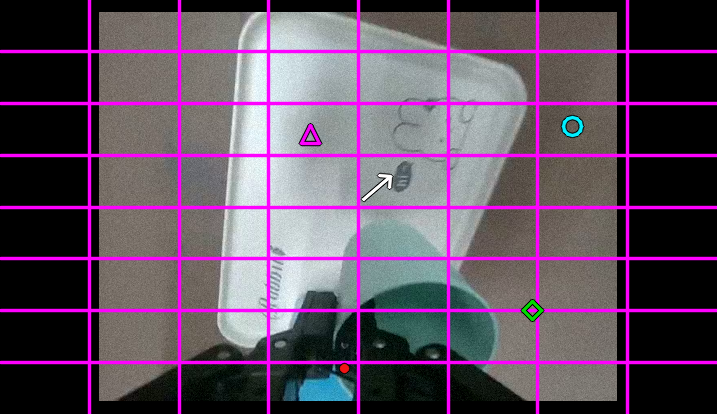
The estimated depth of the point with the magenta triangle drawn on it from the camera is 24.6 cm.
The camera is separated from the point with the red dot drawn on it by 11.4 cm.
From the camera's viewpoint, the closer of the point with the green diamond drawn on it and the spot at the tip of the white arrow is the spot at the tip of the white arrow.
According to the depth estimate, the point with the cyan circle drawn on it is 27.3 cm from the camera.
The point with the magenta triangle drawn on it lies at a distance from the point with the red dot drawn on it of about 18.0 cm.
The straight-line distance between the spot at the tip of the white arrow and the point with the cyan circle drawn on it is 16.7 cm.
